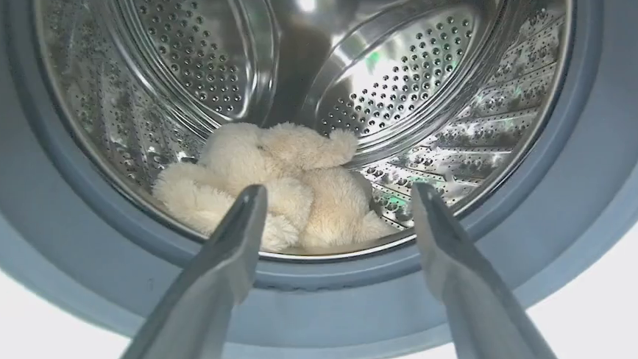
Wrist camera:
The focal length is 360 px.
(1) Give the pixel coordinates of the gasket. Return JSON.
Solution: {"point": [627, 159]}
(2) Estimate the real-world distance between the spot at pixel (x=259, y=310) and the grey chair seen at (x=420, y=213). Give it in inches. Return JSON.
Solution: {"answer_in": null}
